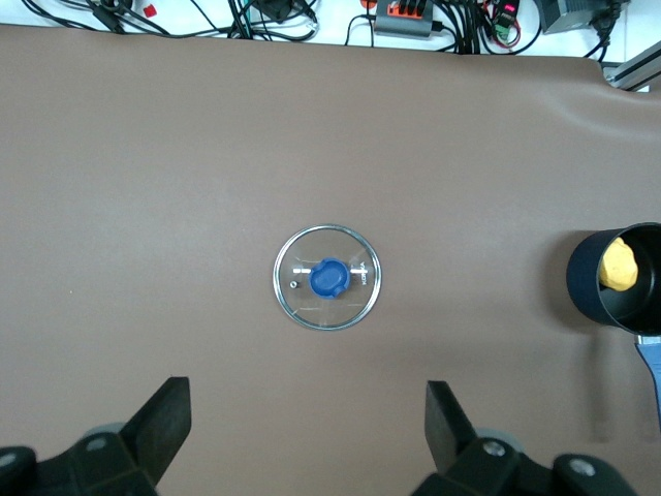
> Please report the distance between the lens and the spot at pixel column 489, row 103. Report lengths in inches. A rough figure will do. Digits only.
27
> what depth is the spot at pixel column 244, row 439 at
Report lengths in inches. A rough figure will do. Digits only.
25
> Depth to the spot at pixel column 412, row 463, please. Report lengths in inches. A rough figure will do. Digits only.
25
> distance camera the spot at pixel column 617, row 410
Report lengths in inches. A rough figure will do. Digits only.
26
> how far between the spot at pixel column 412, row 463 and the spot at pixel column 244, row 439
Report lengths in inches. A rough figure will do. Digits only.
11
